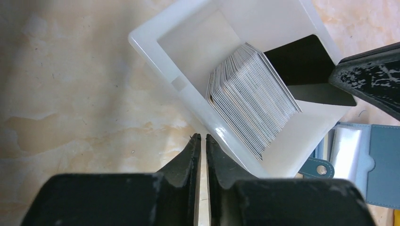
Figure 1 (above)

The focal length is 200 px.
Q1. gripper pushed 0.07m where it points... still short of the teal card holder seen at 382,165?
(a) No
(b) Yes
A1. a

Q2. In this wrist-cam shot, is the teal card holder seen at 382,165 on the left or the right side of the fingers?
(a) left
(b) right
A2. b

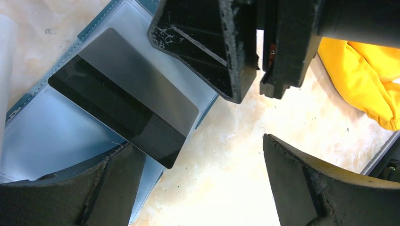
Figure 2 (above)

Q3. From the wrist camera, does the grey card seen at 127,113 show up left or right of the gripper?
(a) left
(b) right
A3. a

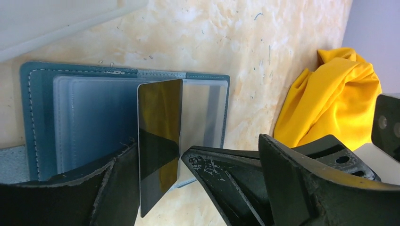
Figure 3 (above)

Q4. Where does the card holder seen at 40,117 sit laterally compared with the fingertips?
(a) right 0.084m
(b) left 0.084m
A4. b

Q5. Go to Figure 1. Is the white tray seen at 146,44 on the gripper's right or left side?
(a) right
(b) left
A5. b

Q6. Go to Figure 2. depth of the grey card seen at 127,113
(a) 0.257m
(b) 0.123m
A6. b

